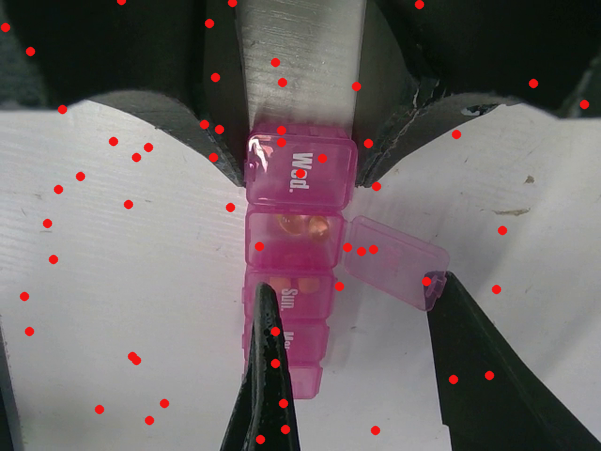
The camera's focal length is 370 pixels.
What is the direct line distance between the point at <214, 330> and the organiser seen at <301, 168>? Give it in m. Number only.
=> 0.115
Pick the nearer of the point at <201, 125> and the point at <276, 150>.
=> point at <201, 125>
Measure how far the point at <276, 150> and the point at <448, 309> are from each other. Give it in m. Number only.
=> 0.082
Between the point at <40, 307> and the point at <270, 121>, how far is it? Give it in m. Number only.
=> 0.155
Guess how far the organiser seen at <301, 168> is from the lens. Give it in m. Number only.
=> 0.130
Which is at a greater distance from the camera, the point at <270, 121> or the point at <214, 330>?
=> point at <214, 330>
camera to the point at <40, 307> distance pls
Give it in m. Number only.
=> 0.189
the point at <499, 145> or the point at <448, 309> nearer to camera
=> point at <448, 309>
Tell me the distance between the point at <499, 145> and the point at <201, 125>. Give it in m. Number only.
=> 0.125
